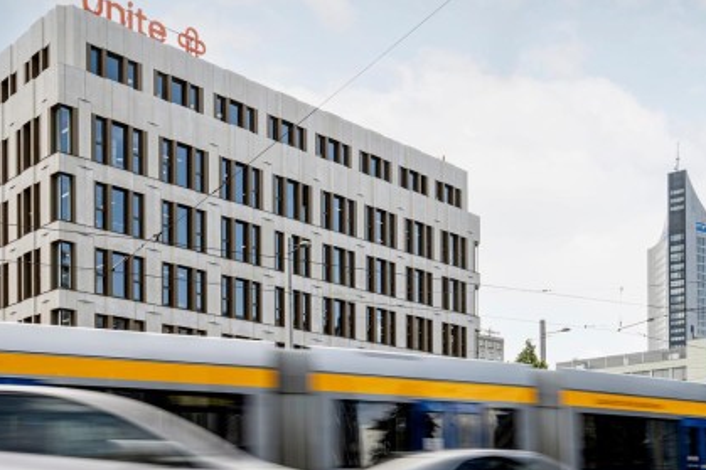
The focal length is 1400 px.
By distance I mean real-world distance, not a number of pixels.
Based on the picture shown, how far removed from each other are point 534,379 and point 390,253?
48879 millimetres

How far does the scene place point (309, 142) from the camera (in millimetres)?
67009

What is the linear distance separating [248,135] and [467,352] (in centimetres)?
2243

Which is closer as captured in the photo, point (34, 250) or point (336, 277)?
point (34, 250)

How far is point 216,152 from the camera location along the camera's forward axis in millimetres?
61649

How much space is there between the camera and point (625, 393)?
25339mm

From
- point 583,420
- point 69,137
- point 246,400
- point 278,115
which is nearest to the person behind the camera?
point 246,400

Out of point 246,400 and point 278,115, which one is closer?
point 246,400

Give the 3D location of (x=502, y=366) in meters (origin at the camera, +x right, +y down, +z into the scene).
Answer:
(2.42, 2.12, 22.62)

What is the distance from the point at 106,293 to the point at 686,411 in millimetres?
32484

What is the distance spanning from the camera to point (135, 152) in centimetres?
5751

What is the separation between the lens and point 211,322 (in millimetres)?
59682

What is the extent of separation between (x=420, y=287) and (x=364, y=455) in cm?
5499

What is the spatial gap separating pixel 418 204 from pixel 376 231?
4.54 metres

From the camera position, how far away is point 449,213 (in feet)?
254

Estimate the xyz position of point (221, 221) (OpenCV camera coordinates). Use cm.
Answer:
(-574, -59, 6122)

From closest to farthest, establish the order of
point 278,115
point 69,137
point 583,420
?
point 583,420 → point 69,137 → point 278,115

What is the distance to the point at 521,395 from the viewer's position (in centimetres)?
2279

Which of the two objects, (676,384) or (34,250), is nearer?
(676,384)

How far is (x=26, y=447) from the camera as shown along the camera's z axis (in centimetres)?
963

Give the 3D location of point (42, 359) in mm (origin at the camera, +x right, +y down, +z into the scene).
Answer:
(-4066, 1633, 18471)

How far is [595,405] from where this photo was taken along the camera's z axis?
2454 centimetres

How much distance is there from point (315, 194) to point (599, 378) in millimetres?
42705
